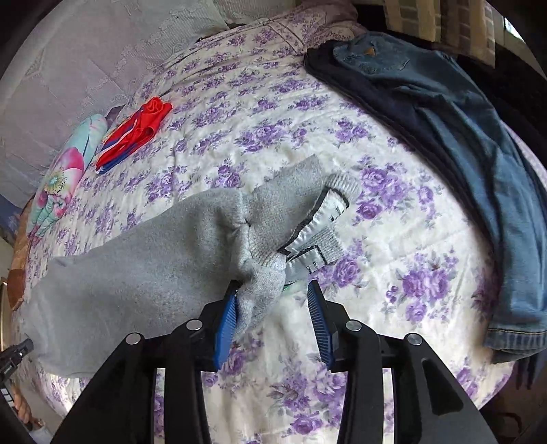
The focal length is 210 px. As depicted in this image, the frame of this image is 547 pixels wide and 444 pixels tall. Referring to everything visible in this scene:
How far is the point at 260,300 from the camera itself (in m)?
0.12

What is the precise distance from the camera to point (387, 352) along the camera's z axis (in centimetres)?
6.4

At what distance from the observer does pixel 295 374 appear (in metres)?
0.12

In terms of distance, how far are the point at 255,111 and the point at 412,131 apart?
237mm

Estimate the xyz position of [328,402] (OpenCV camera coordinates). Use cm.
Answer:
(3.6, 11.4, 10.4)

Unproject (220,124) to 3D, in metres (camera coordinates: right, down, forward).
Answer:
(-0.091, -0.181, 0.310)

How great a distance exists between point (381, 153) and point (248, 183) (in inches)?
5.77

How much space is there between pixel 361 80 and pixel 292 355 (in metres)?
0.39

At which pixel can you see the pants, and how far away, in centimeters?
(259, 273), 12.3 centimeters

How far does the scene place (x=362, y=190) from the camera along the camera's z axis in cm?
17.3

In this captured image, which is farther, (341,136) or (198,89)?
(198,89)

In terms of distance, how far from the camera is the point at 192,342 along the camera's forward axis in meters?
0.07

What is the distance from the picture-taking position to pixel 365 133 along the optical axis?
0.21m

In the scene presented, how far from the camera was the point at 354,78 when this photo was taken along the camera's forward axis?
271 mm

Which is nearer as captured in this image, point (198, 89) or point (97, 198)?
point (97, 198)

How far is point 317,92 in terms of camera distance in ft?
0.94

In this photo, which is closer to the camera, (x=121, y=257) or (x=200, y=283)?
(x=200, y=283)

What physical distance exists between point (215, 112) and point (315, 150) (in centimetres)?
24.1
